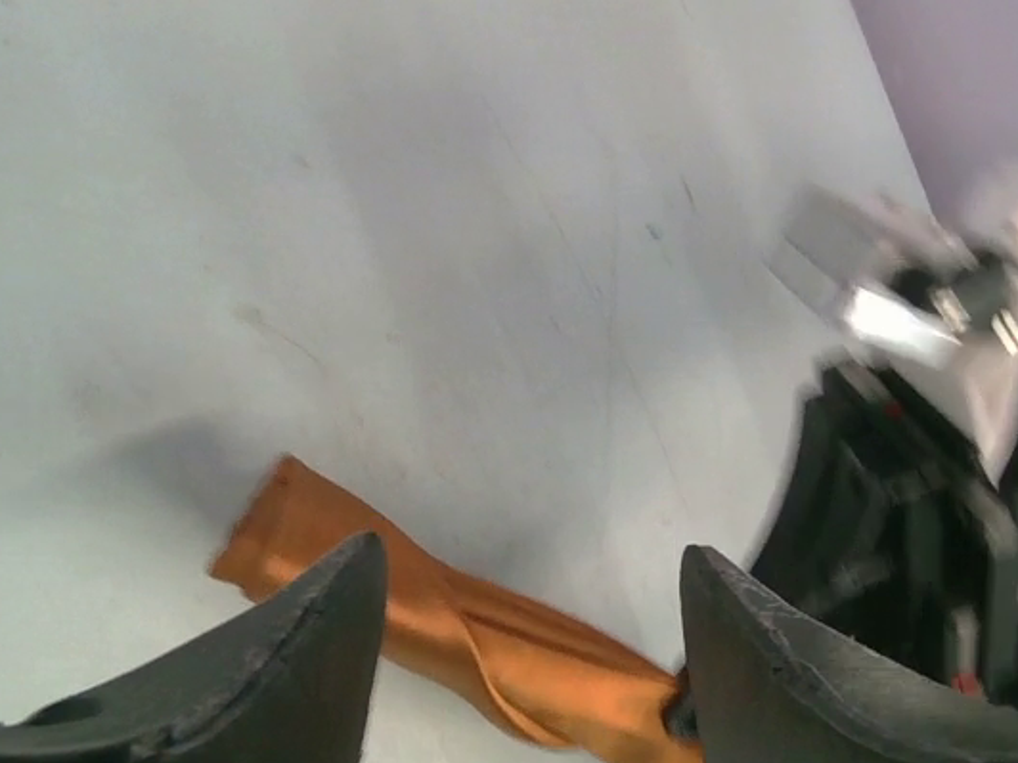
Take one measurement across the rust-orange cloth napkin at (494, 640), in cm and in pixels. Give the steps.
Real size ~ 3.5 cm
Endpoints: (463, 695), (520, 595)
Apparent size = sqrt((520 - 463)**2 + (695 - 595)**2) = 115 px
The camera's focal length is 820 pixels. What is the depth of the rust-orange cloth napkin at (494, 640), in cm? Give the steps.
Depth = focal length * real size / apparent size = 820 * 3.5 / 115 = 25.0 cm
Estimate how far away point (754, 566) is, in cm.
26.9
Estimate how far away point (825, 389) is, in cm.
24.8
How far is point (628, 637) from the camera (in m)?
0.383
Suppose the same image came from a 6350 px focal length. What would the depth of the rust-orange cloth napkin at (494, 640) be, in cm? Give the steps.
Depth = focal length * real size / apparent size = 6350 * 3.5 / 115 = 193.3 cm
